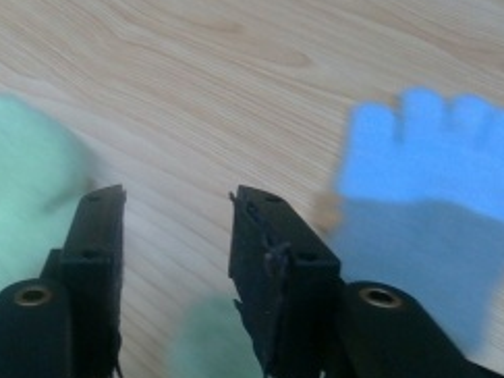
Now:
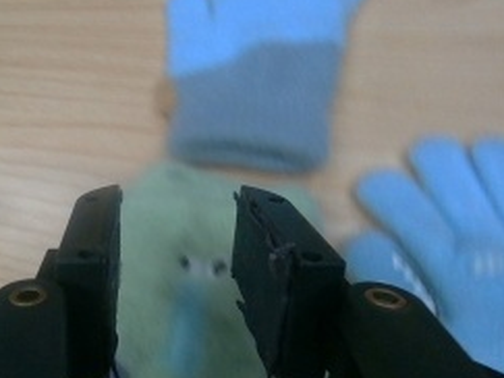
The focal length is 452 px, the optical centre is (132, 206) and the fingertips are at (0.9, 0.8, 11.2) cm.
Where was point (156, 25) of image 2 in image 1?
[335, 127]
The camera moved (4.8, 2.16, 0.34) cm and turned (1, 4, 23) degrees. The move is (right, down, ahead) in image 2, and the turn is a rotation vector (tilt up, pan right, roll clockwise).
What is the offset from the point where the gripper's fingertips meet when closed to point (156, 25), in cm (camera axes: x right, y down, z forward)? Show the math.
In image 1: (335, 127)
Lens distortion: small
Without the rotation = (335, 127) rotated by (-1, -4, -23) degrees = (255, 72)
Shift in x = 255 - 156 = 99 px
Pixels from centre = 255 - 132 = 123 px
Depth = (focal length × move right - pixels from centre × move ahead) / shift = (452 × 4.8 - 123 × 0.34) / 99 = (2169.6 - 41.82) / 99 = 2127.78 / 99 = 21.5 cm
Right of the camera = (x - centre x) × depth / focal length = (156 - 132) × 21.5 / 452 = 1.1 cm
Down from the camera = (y - centre y) × depth / focal length = (25 - 206) × 21.5 / 452 = -8.6 cm
Offset = (right, down, depth) - fingertips = (1.1, -8.6, 21.5) - (0.9, 0.8, 11.2) = (0.2, -9.4, 10.3) cm
Between the fingers? no
